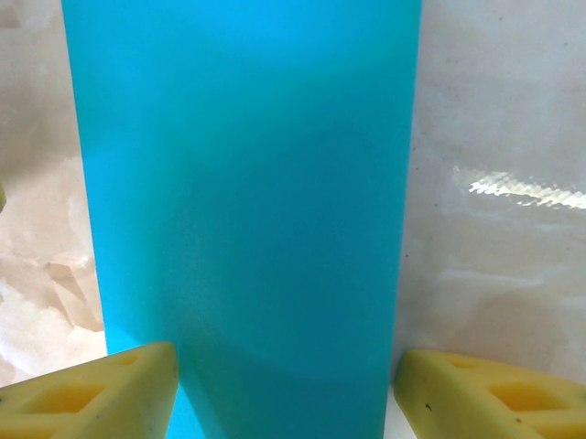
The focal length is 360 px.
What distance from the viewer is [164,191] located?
0.275ft

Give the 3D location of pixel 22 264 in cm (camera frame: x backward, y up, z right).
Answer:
(-10.3, -1.2, -7.8)

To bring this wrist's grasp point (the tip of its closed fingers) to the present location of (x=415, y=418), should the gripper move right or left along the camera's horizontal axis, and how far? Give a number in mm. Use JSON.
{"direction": "right", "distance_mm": 28}

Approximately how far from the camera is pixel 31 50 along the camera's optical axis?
8.5 cm

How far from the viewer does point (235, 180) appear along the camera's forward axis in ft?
0.261

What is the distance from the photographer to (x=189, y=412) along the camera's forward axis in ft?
0.322

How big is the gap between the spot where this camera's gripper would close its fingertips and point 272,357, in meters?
0.008

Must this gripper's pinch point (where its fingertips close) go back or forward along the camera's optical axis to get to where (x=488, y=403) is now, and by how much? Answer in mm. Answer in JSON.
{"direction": "back", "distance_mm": 32}

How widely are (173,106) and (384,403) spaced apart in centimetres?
8.5

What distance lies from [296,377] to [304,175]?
0.164 feet

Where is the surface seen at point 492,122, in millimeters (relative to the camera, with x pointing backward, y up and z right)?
(-68, 19, 38)

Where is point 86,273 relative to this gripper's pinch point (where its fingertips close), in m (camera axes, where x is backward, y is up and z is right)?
(-0.005, 0.021, -0.058)

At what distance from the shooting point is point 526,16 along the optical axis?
63 mm

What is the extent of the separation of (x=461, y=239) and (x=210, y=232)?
55 millimetres

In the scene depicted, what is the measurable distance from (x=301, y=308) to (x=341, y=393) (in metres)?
0.024

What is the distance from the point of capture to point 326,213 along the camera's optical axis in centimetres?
7.8

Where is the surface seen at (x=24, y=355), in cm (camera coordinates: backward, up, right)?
(-11.2, -4.1, -8.5)

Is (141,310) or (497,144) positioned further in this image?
(141,310)

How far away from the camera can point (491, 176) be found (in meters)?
0.071

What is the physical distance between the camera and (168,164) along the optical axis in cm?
8.2

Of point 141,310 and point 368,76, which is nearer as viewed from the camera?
point 368,76

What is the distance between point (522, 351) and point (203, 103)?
0.287ft

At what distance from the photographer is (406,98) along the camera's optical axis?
0.070 m

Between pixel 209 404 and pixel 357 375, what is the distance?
0.136 feet
